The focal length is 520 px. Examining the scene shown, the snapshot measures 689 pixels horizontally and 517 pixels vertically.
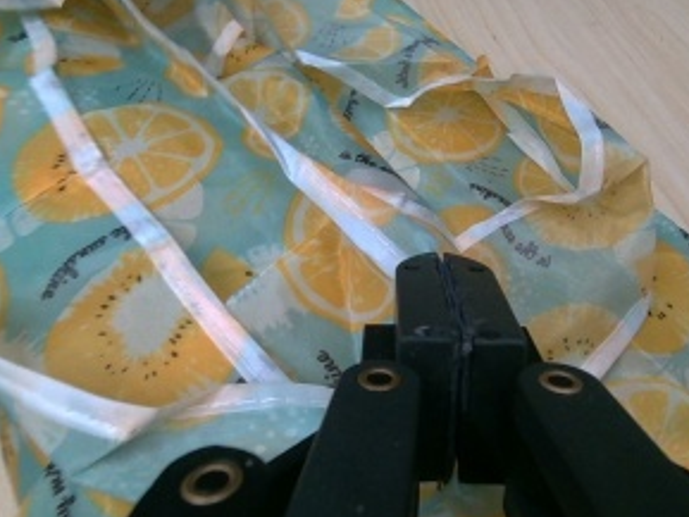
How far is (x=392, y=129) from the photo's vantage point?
224 mm

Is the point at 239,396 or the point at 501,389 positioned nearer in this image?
the point at 501,389

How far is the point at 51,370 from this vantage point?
171mm

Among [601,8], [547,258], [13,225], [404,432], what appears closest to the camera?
[404,432]

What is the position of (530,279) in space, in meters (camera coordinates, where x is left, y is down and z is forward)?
(-0.062, 0.007, 0.167)

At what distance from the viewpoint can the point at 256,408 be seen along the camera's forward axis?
0.470ft

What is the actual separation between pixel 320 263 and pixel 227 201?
46mm

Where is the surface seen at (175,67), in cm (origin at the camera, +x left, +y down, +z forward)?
(7.4, -8.4, 23.4)

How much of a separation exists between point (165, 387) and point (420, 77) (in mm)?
165

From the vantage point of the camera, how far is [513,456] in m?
0.074

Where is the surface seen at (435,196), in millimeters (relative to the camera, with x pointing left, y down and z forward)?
(-36, -25, 203)

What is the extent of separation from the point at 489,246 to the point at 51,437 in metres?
0.146

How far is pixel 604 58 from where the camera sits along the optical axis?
0.246 meters

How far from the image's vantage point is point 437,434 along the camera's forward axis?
8.0cm

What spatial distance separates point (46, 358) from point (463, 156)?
16.6 cm

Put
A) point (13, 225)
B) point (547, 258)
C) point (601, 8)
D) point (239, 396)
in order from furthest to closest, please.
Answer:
point (601, 8)
point (13, 225)
point (547, 258)
point (239, 396)

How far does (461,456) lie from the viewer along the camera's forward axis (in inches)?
3.18

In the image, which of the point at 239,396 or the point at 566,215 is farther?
the point at 566,215

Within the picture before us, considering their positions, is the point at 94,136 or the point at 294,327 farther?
the point at 94,136

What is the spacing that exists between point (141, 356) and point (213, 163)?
79 millimetres

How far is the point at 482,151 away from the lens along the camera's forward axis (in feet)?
0.691

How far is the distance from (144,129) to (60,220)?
4.8cm

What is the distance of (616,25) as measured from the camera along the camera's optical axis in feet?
0.840
